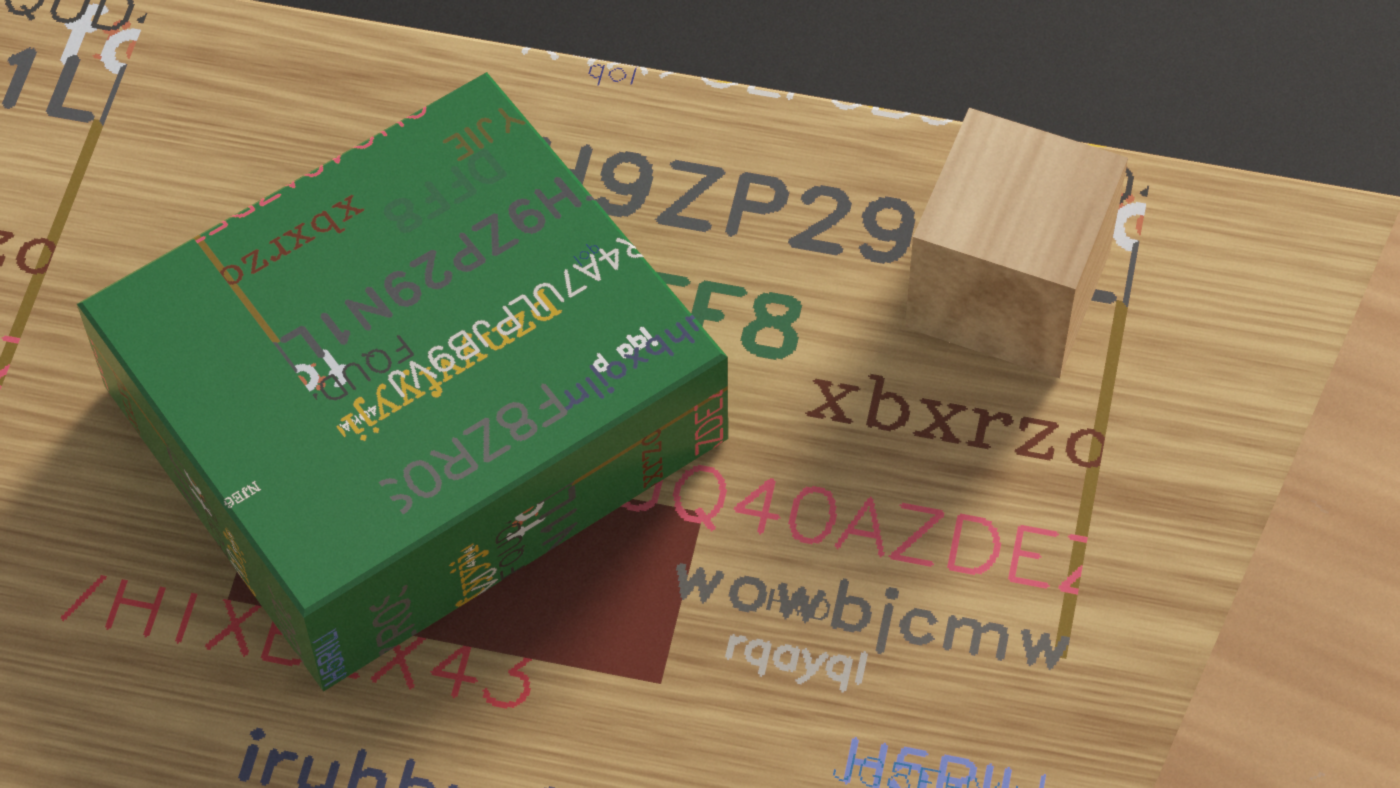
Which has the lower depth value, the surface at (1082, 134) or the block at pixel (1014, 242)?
the block at pixel (1014, 242)
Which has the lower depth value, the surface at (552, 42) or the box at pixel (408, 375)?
the box at pixel (408, 375)
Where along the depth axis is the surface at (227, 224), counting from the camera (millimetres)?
516 mm
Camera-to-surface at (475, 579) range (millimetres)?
506 mm
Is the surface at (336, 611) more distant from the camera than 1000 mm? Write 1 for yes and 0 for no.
0
